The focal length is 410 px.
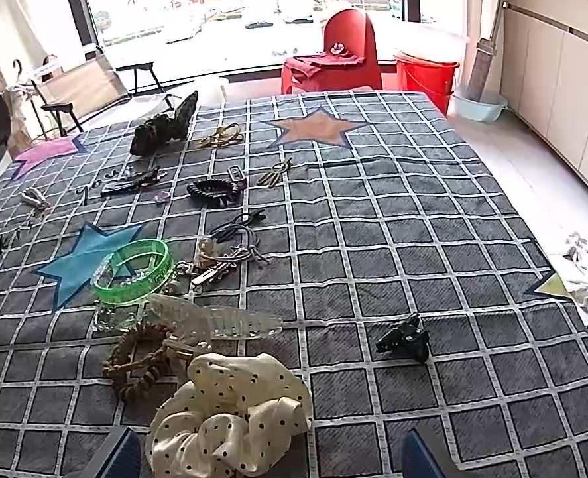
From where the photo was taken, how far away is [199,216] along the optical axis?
1.337 feet

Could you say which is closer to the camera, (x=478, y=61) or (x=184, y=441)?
(x=184, y=441)

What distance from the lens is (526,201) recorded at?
1.344 m

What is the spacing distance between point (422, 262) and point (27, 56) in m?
2.288

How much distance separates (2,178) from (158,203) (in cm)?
41.9

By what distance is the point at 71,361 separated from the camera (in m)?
0.275

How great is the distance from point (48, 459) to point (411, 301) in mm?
290

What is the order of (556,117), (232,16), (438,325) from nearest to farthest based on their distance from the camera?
(438,325), (556,117), (232,16)

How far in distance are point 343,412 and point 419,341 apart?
69 millimetres

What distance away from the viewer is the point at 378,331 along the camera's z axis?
0.280 m

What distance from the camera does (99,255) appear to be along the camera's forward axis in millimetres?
377

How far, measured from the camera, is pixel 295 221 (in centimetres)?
38.5

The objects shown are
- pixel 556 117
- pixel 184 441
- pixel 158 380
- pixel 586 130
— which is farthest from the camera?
pixel 556 117

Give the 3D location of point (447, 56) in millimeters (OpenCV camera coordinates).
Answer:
(749, -935, 1777)

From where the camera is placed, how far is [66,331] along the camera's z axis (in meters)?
0.300

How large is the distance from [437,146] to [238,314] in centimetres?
36.4

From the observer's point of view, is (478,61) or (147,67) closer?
(147,67)

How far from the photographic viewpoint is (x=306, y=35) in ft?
6.763

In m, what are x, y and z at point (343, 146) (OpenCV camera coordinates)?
(0.062, -0.118, 0.503)

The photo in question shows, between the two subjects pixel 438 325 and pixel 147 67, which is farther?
pixel 147 67

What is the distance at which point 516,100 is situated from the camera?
1.809m

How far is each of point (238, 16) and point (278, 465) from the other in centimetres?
224.8

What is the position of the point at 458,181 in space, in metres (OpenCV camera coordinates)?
(0.184, -0.072, 0.435)
